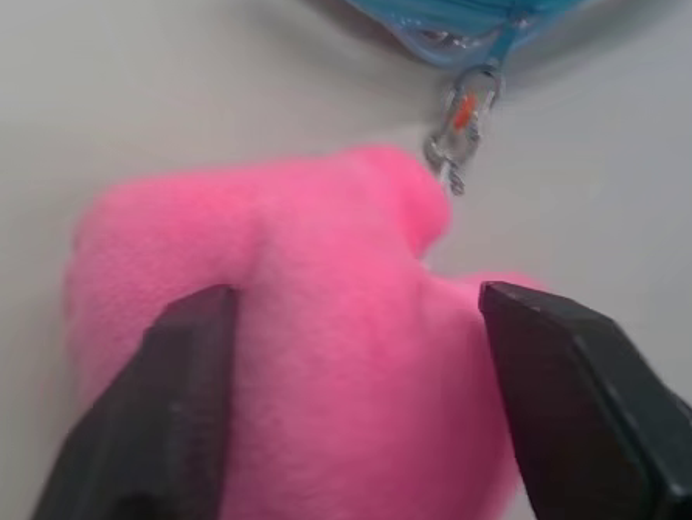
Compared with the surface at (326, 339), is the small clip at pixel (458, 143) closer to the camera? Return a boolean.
False
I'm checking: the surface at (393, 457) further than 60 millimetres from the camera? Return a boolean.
True
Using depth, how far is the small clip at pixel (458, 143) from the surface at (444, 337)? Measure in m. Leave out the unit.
0.085
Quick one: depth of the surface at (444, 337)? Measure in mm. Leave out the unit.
94
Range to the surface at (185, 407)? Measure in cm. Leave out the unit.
6.5
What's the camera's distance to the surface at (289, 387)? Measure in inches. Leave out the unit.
3.3
